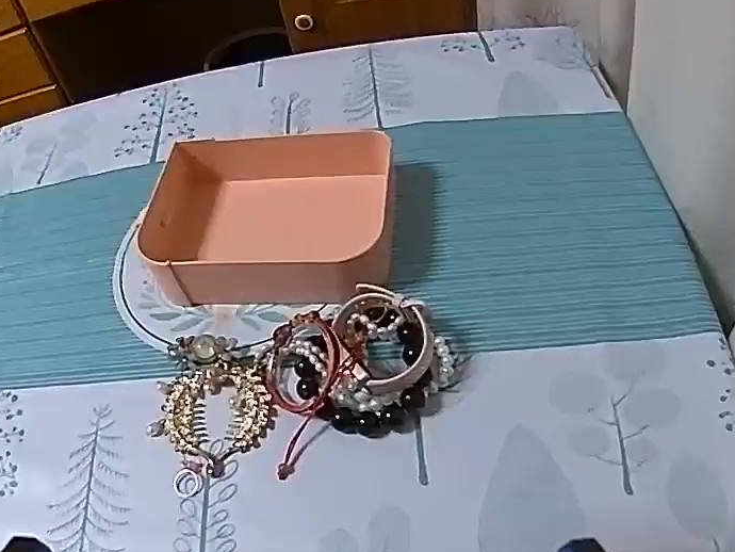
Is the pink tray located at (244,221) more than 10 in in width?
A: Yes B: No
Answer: B
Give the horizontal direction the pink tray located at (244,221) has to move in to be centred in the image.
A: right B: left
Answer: A
